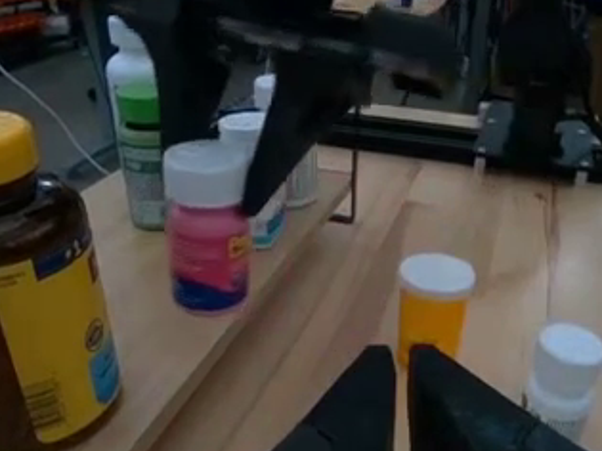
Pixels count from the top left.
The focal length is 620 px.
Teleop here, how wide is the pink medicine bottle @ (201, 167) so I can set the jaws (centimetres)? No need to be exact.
about 4 cm
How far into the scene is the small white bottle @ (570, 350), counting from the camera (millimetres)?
about 305 mm
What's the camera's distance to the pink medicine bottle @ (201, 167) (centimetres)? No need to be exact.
about 27 cm
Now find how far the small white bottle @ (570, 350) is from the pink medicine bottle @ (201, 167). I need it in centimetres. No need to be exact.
about 20 cm
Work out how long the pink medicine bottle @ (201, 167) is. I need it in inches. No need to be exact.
about 3 in
